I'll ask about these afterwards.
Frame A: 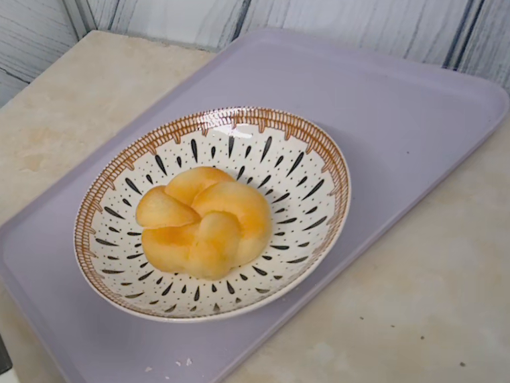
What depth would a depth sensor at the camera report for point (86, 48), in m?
0.614 m

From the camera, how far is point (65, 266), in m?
0.354 m

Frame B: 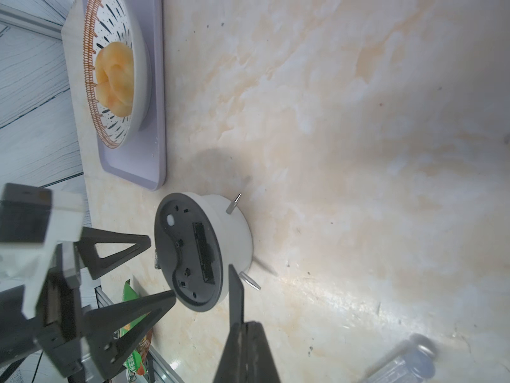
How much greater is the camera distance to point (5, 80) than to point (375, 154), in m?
0.358 m

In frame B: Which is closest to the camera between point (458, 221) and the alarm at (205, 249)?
Point (458, 221)

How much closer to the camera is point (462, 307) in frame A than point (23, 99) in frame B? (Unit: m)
0.223 m

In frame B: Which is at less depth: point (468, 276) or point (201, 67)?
Point (468, 276)

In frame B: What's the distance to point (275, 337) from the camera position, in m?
0.222 m

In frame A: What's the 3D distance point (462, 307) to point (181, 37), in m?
0.425 m

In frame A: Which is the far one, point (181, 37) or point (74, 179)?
Point (181, 37)

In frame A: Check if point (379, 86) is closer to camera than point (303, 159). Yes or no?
No

